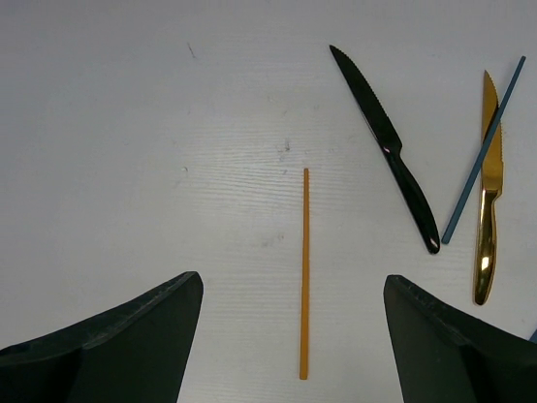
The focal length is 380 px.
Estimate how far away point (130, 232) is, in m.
0.347
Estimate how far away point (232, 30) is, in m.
0.361
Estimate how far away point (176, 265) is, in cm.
34.4
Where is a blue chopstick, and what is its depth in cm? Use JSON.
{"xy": [475, 171], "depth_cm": 34.4}
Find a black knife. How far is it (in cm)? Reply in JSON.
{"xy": [386, 136], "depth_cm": 34.6}
